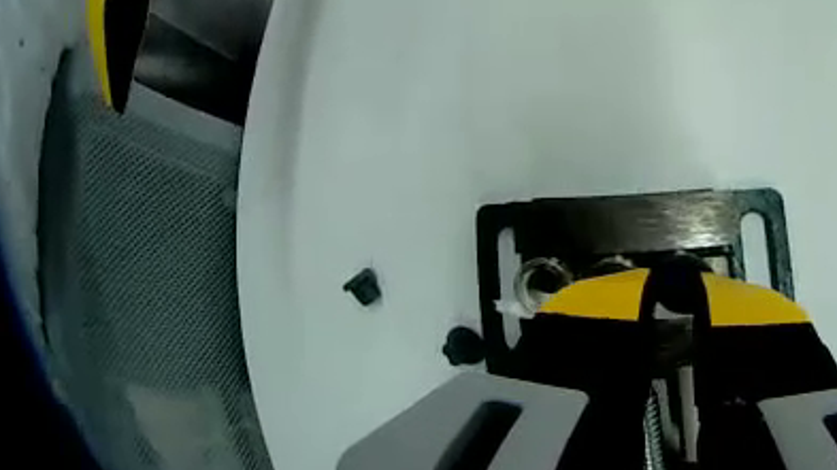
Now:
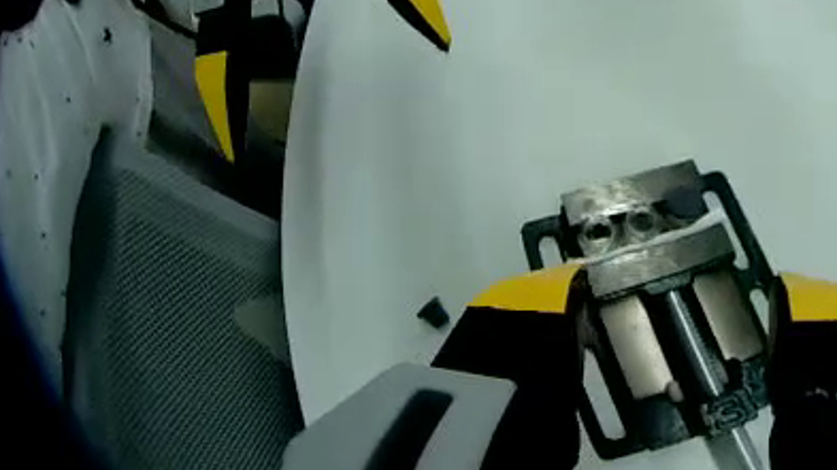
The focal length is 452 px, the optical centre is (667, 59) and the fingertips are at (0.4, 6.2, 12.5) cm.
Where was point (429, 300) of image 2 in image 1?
[361, 271]
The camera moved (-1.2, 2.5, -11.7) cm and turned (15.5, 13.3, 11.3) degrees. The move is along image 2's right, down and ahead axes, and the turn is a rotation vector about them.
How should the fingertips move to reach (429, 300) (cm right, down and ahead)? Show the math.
Match in image 1: (361, 271)
Lens distortion: too large to triangulate
Estimated depth ≈ 21.2 cm
Right of the camera ≈ -14.1 cm
Down from the camera ≈ 14.3 cm
Offset = (right, down, depth) - fingertips = (-14.1, 14.3, 21.2) - (0.4, 6.2, 12.5) = (-14.5, 8.1, 8.7) cm
Would closing now pinch that exact spot? no
